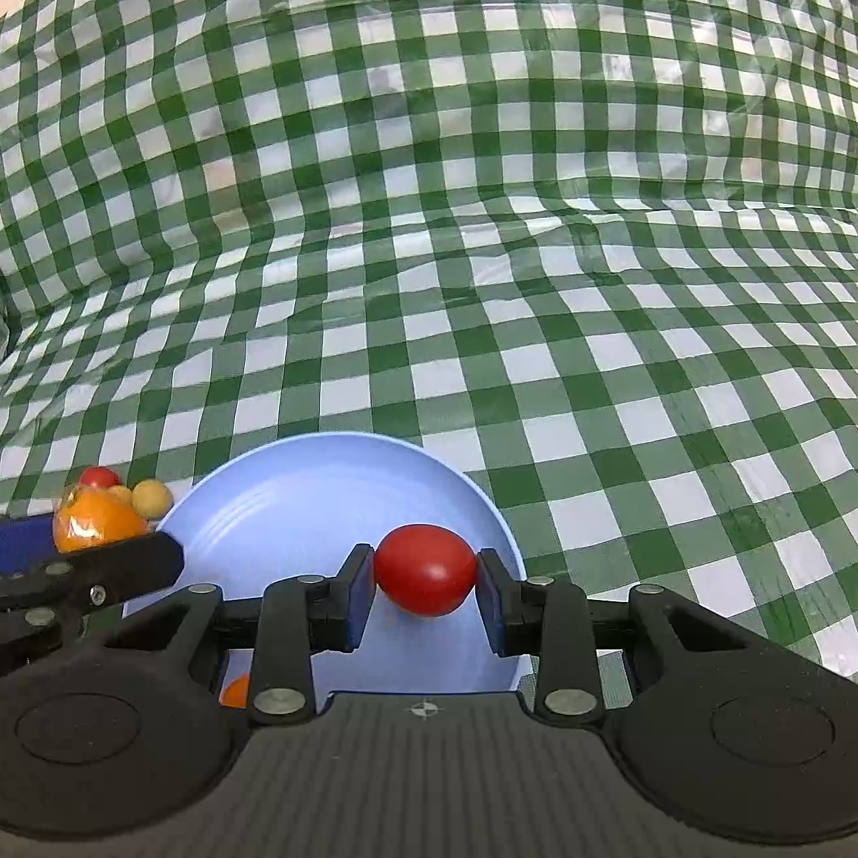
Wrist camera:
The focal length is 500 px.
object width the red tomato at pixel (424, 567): 1 in
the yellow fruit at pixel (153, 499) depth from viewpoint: 11 in
